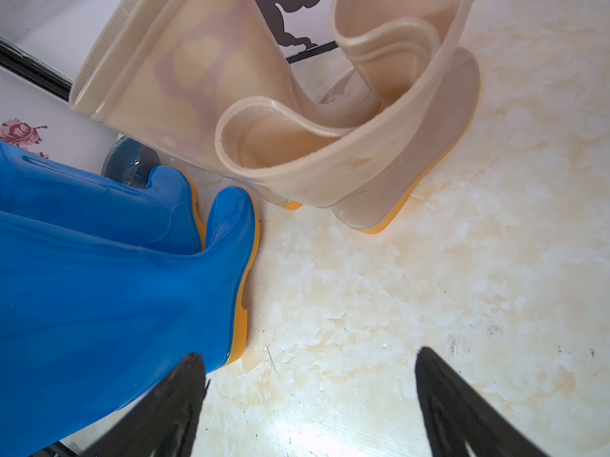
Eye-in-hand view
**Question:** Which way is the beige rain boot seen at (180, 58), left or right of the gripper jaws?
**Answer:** Should be left.

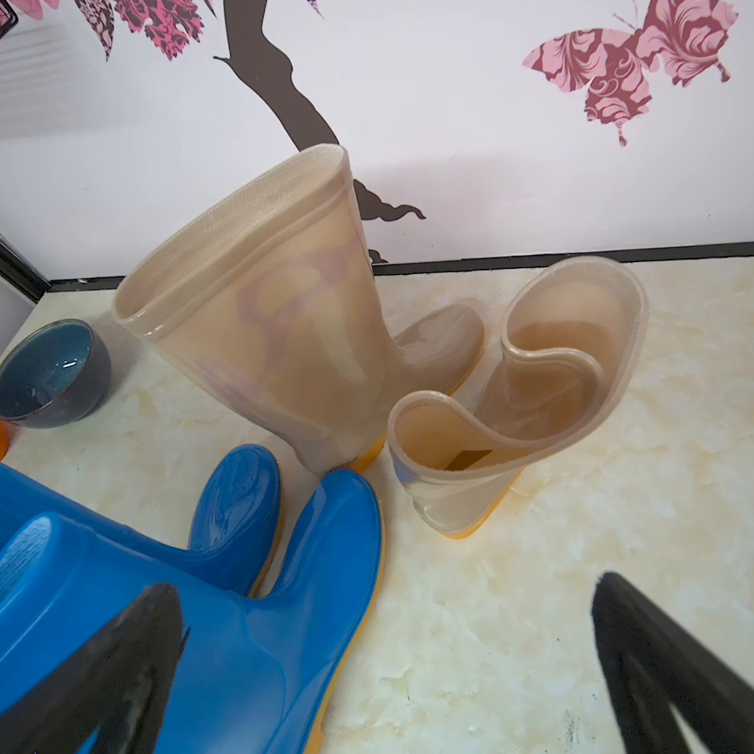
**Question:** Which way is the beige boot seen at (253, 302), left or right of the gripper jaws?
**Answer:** Should be left.

